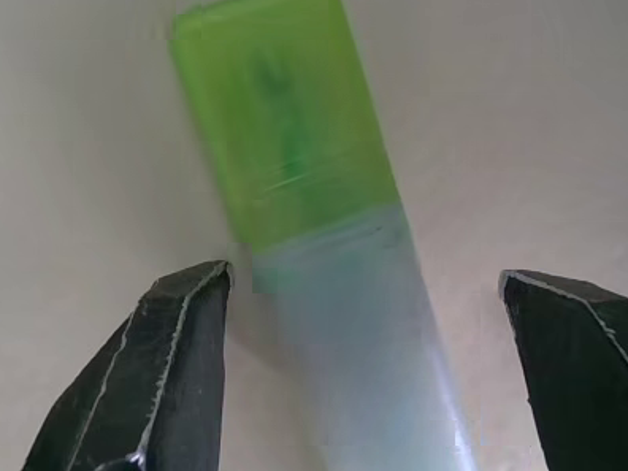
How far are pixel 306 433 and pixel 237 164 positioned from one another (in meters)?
0.047

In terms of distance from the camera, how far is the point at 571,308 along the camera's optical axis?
80mm

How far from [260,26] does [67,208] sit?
0.041m

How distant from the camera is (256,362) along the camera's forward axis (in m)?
0.103

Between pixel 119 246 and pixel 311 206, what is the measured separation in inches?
1.22

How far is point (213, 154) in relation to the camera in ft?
0.316

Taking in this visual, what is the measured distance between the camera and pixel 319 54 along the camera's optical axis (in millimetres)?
94

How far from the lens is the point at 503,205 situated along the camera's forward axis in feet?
0.366

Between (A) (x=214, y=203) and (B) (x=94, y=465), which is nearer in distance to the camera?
(B) (x=94, y=465)

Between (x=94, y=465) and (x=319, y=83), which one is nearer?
(x=94, y=465)

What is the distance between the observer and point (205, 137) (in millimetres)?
96

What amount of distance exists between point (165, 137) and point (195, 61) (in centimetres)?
1.2

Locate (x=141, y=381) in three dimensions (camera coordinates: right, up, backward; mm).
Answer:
(-18, -16, -67)

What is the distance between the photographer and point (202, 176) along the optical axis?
9.8 cm

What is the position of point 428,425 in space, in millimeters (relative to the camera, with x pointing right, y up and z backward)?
(19, -32, -104)

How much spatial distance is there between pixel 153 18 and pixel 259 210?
3.3 centimetres

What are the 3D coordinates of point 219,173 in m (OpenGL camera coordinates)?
(-0.015, 0.010, -0.097)

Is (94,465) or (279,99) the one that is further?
(279,99)

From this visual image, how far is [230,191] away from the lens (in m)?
0.097

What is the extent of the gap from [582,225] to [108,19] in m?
0.091

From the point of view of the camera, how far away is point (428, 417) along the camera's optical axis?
104mm
